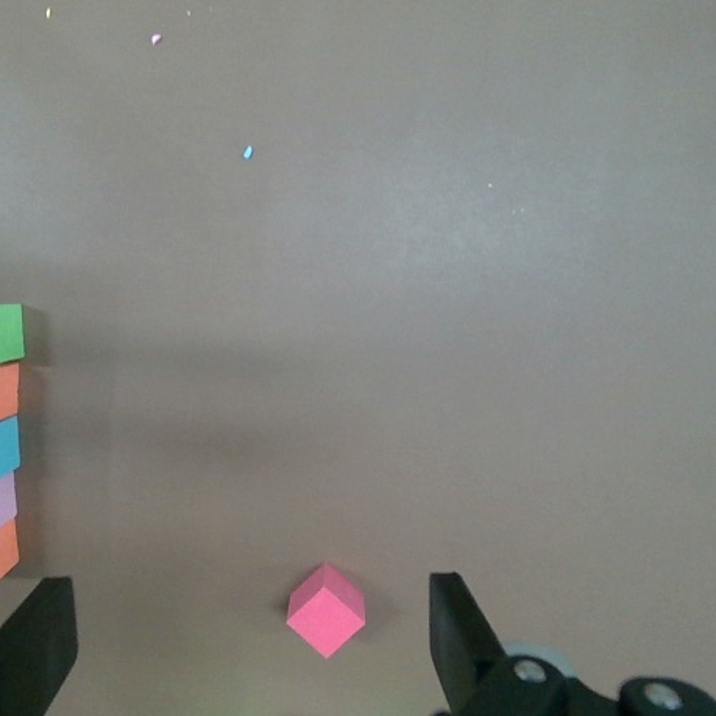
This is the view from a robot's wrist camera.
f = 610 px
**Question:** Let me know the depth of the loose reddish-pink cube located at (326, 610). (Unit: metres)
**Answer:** about 0.630 metres

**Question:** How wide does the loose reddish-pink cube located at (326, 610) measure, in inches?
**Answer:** about 3.0 inches

